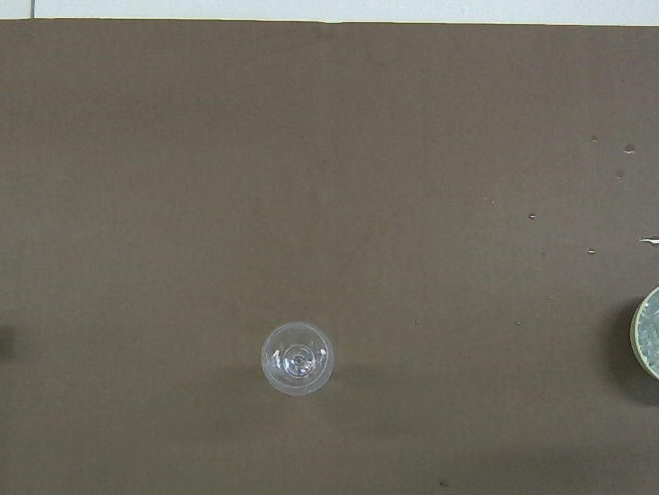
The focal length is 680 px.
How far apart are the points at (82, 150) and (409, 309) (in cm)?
47.0
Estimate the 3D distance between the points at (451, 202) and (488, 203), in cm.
4.7
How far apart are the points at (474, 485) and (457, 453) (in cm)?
4.4
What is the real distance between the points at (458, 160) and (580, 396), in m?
0.336
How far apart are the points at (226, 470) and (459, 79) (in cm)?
58.5
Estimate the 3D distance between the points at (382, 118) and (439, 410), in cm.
38.3
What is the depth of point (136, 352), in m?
0.851
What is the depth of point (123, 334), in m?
0.854
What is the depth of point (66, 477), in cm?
83.8
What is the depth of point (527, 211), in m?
0.872
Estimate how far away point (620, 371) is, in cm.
84.8
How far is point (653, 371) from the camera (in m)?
0.814
